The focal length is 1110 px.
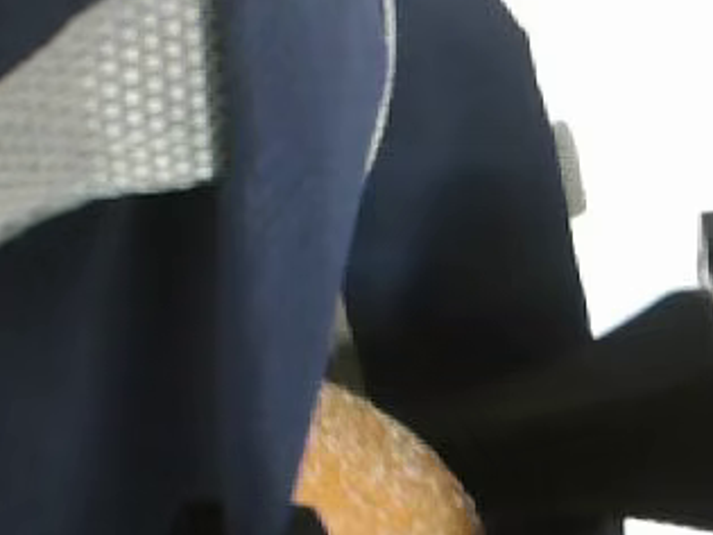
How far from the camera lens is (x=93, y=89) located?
0.110 meters

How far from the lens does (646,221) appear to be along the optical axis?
513 mm

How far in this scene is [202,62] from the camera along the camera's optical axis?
0.360 ft

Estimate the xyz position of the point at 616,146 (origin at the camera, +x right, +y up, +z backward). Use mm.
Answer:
(111, 52, -503)

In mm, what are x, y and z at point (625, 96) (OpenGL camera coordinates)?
(116, 74, -508)

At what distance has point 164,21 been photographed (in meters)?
0.109

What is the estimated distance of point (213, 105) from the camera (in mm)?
111

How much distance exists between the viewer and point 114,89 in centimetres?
11.0

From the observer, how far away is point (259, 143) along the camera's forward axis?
4.31 inches

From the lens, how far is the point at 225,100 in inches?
4.35

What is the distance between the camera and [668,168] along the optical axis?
524 millimetres

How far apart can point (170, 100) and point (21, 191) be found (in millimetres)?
19

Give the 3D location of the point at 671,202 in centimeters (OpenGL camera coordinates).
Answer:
(14.0, 2.8, -52.3)
